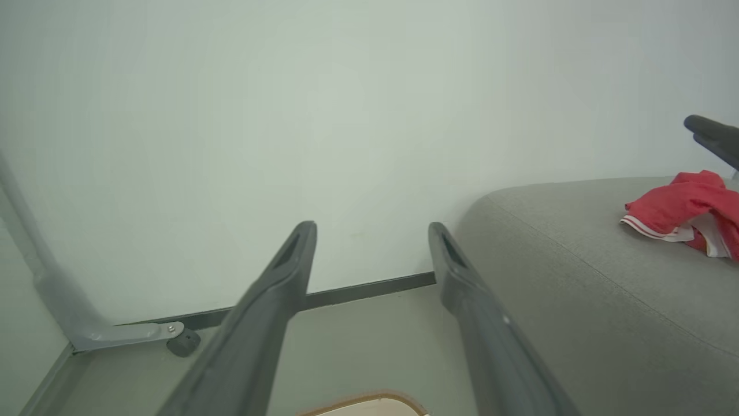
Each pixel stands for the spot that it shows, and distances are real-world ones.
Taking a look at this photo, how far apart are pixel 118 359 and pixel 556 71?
45.98 inches

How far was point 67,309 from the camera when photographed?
497 mm

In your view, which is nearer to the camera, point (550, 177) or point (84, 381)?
point (84, 381)

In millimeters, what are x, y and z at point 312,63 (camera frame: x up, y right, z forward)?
(256, -101, 501)

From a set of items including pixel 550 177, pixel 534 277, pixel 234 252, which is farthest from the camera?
pixel 550 177

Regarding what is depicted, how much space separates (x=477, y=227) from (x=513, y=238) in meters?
0.10

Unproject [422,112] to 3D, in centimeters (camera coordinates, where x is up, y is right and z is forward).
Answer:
(20.1, 11.2, 59.8)

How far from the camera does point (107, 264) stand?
53.2 cm

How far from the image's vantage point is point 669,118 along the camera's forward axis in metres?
0.82

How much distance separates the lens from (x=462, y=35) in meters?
0.55

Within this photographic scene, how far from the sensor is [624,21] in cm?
62.7

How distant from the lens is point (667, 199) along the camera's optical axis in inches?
16.98

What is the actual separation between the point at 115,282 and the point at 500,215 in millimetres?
814

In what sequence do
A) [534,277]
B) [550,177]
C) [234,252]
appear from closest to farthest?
[534,277]
[234,252]
[550,177]

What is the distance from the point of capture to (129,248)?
0.53 metres

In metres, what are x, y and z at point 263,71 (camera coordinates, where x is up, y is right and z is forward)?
(0.234, -0.182, 0.484)

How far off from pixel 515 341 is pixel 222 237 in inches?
24.42

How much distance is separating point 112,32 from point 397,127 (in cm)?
49.3

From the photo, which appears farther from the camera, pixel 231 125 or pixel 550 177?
pixel 550 177

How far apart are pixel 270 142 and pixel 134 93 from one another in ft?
0.72

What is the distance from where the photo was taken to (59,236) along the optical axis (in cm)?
48.5

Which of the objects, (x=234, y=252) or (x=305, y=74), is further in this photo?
(x=234, y=252)

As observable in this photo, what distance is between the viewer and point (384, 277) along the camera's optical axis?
2.518 ft
